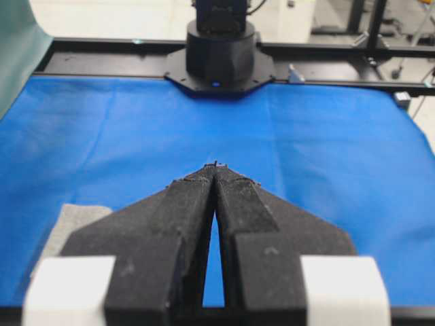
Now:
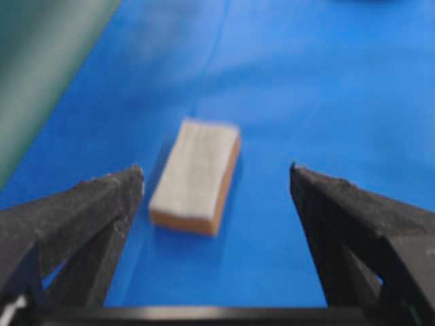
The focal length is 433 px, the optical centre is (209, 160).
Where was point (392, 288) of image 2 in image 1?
on the gripper
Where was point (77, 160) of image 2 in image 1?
out of view
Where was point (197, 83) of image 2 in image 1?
[79, 175]
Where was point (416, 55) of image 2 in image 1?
[258, 152]
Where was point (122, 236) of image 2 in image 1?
on the gripper
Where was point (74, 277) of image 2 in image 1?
on the gripper
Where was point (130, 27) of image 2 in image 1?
[19, 128]
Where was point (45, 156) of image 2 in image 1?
out of view
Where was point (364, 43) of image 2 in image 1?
[219, 143]
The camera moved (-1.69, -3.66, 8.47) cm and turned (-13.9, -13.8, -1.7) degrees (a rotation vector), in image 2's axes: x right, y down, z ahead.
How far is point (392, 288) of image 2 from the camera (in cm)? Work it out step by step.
Same point in image 1: it moves with the camera, so can't triangulate
Depth by eye ≈ 8.8 cm
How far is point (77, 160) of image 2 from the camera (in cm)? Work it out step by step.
Same point in image 1: out of view, so can't triangulate
Depth by eye ≈ 44.4 cm
